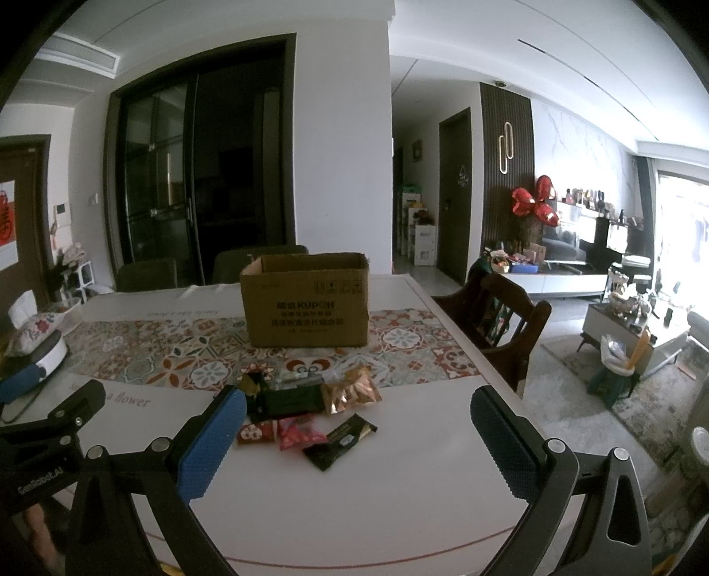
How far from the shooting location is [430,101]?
2.721 m

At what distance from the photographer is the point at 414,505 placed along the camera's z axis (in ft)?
0.722

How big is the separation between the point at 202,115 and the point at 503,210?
2.778 metres

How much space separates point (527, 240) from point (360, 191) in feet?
6.426

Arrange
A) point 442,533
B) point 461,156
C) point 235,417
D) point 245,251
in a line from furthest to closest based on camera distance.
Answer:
1. point 461,156
2. point 245,251
3. point 442,533
4. point 235,417

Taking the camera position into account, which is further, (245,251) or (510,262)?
(510,262)

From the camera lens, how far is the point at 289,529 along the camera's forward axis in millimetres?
192

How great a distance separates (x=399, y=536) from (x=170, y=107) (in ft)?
7.778

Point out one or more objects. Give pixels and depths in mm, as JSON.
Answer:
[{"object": "snack packets", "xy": [306, 412], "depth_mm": 340}, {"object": "wooden chair", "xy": [505, 328], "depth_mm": 649}, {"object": "pink packet", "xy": [299, 436], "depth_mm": 286}]

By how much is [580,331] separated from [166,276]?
306.3 centimetres

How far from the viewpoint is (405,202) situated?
397.8 cm

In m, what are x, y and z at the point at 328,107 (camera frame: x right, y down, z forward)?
(-0.183, -1.172, 1.306)

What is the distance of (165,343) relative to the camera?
510 millimetres

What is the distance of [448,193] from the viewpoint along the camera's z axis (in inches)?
125.93

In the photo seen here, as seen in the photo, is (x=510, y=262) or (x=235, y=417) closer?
(x=235, y=417)

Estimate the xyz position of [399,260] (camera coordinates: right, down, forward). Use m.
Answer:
(0.612, -0.661, 4.021)

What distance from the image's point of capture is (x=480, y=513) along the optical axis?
0.198m

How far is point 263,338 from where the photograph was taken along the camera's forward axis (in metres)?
0.497
